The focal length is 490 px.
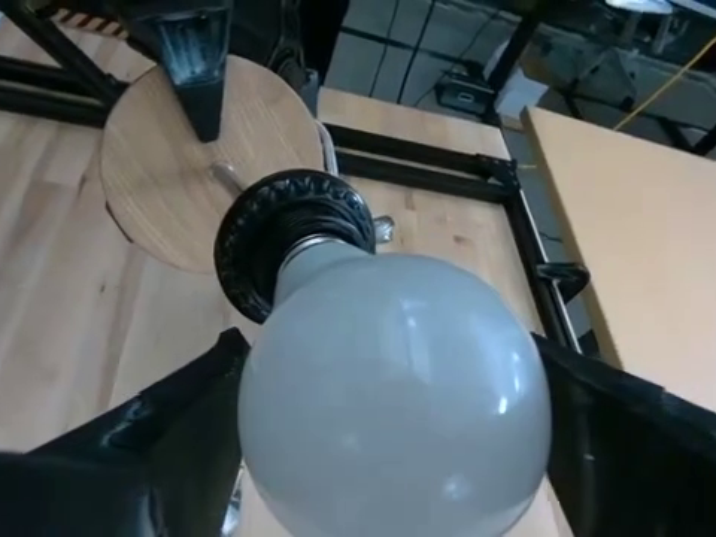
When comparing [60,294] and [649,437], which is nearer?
[649,437]

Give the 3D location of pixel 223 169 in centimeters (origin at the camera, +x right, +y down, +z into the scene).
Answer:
(-8.3, -6.1, 29.5)

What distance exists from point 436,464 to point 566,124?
1.030 m

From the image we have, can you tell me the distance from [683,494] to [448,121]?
0.787 meters

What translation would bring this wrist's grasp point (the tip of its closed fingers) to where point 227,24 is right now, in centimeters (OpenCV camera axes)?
(-7.8, -15.2, 15.1)

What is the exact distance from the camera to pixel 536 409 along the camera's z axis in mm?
81

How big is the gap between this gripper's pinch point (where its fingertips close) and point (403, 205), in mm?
541

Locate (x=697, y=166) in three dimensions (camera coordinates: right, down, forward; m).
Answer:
(0.713, -0.215, 1.033)

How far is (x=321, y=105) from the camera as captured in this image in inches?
27.89

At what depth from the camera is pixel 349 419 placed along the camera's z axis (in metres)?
0.075

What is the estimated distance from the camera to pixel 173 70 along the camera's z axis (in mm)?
255

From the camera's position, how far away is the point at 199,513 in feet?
0.241

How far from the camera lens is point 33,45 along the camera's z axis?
1.946 feet

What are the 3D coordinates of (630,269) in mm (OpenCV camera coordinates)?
(408, 1, 735)

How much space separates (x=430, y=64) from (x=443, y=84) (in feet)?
0.768

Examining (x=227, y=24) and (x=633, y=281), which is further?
(x=633, y=281)

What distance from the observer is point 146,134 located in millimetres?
274

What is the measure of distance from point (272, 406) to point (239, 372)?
0.46 inches

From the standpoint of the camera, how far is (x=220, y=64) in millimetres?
262

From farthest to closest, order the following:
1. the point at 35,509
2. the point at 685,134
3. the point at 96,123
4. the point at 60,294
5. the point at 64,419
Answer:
1. the point at 685,134
2. the point at 96,123
3. the point at 60,294
4. the point at 64,419
5. the point at 35,509

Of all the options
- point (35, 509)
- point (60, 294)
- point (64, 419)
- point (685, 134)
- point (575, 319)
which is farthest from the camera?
point (685, 134)

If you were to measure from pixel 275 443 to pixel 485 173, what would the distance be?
688 mm

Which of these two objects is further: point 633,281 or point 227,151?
point 633,281

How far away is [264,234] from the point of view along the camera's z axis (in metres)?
0.152

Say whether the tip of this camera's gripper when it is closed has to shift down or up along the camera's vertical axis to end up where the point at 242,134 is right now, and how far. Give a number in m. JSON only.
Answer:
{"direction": "up", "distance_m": 0.101}

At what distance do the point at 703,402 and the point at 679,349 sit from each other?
74mm

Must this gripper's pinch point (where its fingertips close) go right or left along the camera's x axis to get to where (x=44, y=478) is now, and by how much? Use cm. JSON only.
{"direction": "left", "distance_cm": 3.4}
